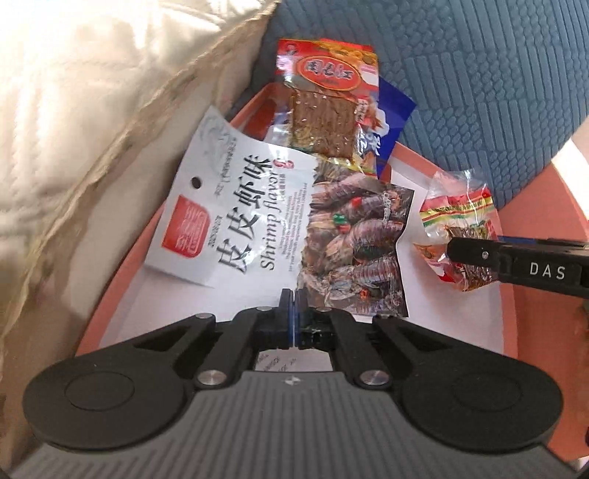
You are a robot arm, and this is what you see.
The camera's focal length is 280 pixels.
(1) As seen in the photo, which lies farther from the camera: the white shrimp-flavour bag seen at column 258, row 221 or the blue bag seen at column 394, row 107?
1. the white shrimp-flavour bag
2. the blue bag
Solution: 2.
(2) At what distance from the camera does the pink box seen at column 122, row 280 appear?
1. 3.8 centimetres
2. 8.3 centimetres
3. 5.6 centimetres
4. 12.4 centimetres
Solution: 4.
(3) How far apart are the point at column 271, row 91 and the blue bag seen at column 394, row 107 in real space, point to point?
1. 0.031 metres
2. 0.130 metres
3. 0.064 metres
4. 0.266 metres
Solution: 2.
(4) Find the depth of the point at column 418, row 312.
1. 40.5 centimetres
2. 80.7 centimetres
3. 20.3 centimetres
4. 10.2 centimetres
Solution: 3.
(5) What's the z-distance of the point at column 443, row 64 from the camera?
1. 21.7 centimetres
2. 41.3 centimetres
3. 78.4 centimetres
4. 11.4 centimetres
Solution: 1.
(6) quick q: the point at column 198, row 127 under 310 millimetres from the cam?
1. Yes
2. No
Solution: 1.
